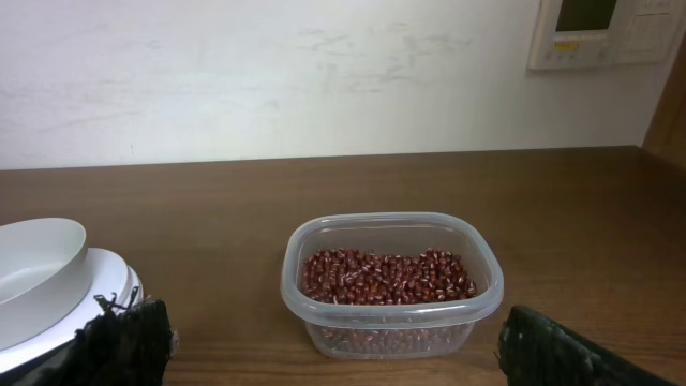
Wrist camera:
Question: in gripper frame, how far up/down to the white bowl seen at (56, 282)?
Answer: Move the gripper 9.2 centimetres down.

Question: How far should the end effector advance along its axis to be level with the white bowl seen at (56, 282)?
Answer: 12.7 centimetres more.

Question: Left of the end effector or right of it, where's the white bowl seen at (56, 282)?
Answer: It's left for the white bowl seen at (56, 282).

